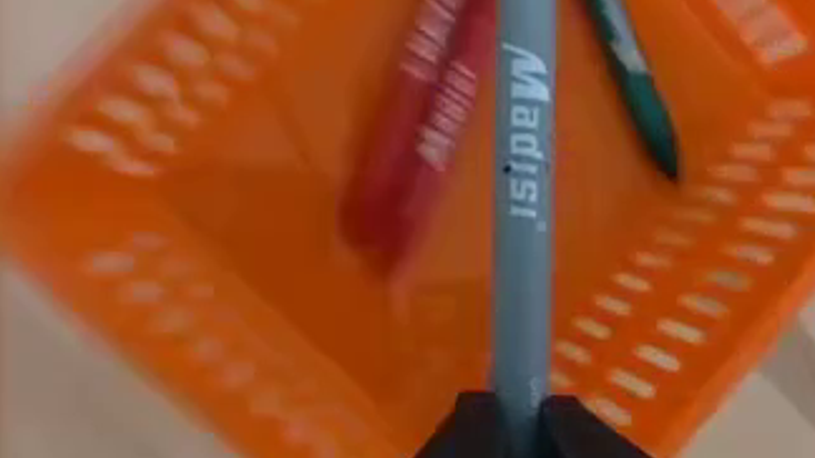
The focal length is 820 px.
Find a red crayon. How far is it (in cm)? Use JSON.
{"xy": [391, 197], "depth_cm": 18.1}
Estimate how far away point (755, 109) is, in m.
0.202
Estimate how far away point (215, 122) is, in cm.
17.2
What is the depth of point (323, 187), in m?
0.182
